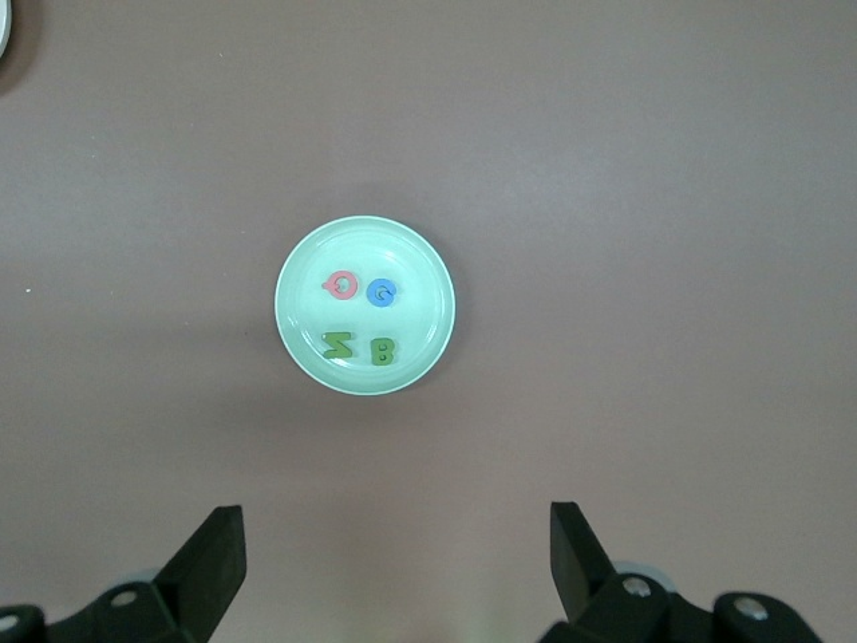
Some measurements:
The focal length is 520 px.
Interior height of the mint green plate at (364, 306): 0.020 m
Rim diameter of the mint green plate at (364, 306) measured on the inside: 0.187 m
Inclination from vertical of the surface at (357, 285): 87 deg
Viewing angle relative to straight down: 9 deg
